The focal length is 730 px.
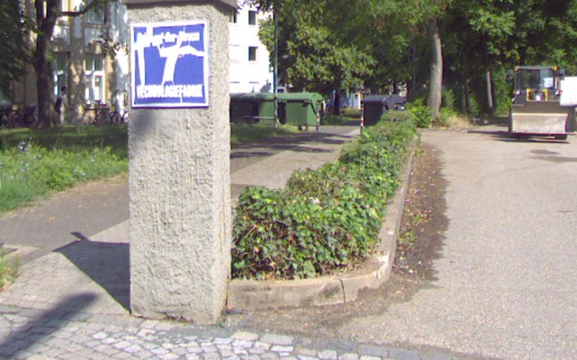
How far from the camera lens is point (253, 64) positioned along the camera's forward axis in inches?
2512

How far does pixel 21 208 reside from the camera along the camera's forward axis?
25.9ft

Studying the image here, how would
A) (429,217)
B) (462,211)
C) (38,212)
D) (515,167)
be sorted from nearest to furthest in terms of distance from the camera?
(38,212) < (429,217) < (462,211) < (515,167)

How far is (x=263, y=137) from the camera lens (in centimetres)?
1957

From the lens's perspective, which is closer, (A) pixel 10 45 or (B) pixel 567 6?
(A) pixel 10 45

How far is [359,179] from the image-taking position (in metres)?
6.57

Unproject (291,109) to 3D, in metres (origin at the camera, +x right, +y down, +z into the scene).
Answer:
(0.04, -2.58, 28.20)

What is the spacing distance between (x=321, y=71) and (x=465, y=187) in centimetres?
3475

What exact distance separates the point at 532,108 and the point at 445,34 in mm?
11584

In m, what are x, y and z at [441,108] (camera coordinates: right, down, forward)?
(6.18, -2.90, 31.64)

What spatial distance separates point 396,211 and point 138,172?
12.3 feet

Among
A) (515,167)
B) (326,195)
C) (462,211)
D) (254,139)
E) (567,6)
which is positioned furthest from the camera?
(567,6)

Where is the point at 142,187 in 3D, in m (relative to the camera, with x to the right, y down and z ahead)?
(-0.91, 0.04, 4.48)

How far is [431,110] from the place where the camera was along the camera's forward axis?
100ft

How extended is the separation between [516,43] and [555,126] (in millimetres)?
19701

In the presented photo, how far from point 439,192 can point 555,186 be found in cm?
226

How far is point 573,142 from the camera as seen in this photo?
76.0 ft

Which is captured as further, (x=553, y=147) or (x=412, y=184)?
(x=553, y=147)

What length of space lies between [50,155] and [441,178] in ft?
20.1

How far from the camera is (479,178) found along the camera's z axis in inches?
486

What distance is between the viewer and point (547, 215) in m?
8.69

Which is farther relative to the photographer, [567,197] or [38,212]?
[567,197]

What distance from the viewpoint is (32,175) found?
9366 millimetres
